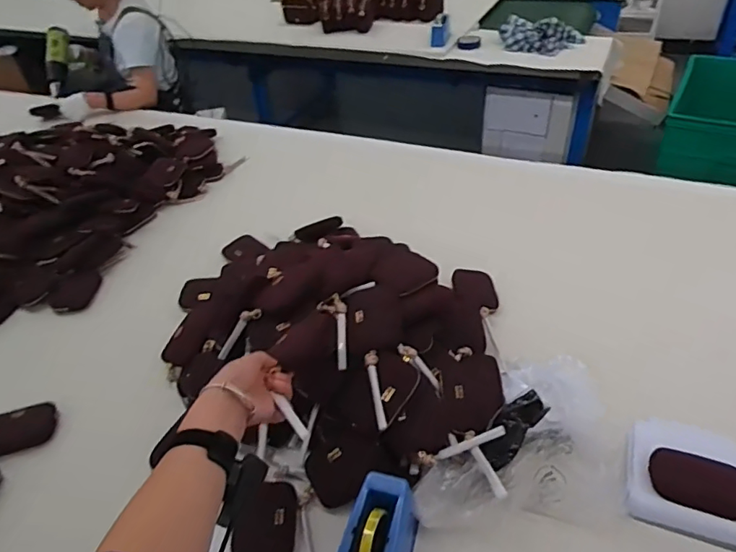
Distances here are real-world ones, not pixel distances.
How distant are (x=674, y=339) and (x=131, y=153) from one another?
1.453 m

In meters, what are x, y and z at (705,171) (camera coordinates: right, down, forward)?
(1.567, -0.484, 2.403)

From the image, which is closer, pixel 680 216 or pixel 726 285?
pixel 726 285

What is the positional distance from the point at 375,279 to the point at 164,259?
1.885 feet

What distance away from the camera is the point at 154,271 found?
3.884ft

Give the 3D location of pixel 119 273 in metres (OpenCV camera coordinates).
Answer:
(-0.569, -0.006, 1.220)

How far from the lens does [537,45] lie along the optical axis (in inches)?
96.11

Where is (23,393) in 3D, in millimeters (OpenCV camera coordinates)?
(-677, 231, 1052)

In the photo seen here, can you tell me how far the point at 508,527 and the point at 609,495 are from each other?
14.4cm

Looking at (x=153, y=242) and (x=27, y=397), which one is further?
(x=153, y=242)

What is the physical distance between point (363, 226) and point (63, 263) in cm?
69.6

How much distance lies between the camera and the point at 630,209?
1.217 meters

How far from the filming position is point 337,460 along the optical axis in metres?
0.754

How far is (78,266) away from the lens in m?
1.235

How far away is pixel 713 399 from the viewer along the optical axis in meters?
1.008

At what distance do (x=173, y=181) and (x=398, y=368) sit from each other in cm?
98.4

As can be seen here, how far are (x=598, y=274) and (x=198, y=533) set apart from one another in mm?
1008

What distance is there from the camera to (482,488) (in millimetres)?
711

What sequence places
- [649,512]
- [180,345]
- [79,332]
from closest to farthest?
[649,512], [180,345], [79,332]

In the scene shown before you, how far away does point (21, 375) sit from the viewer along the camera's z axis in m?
1.063

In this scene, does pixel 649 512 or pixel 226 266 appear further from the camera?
pixel 226 266

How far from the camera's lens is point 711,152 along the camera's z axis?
2.371 metres

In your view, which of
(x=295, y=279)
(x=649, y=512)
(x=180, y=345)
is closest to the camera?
(x=649, y=512)
